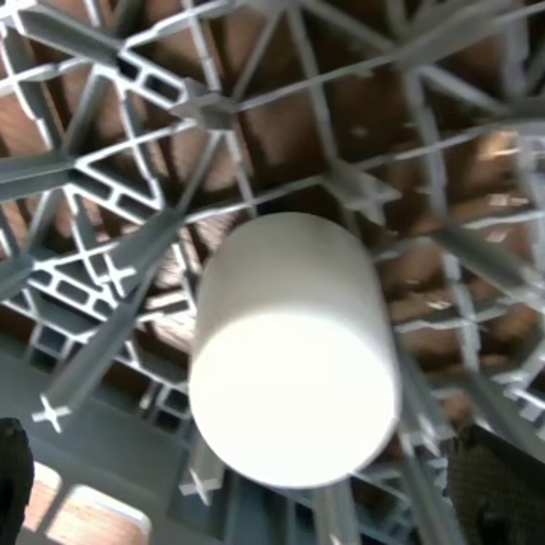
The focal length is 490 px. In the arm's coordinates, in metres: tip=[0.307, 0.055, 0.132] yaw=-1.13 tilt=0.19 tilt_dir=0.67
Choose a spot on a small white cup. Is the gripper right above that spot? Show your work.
Small white cup: pixel (292, 351)
Spot straight below the gripper: (242, 365)
Gap right in the picture: about 0.013 m
Gap up in the picture: about 0.005 m
Picture right, in the arm's axes = (cos(yaw), sin(yaw)) = (cos(-1.13), sin(-1.13)) = (0.427, -0.904)
Picture up, in the arm's axes = (-sin(yaw), cos(yaw)) = (0.904, 0.427)
Move = gap right * picture right + gap up * picture up = 0.013 * (0.427, -0.904) + 0.005 * (0.904, 0.427) = (0.010, -0.010) m
Target = tip + move = (0.307, 0.055) + (0.010, -0.010) = (0.317, 0.045) m
Distance to move = sqrt(0.010^2 + (-0.010)^2) = 0.014 m
Lined up (within 0.02 m)? 0.014 < 0.02, so yes
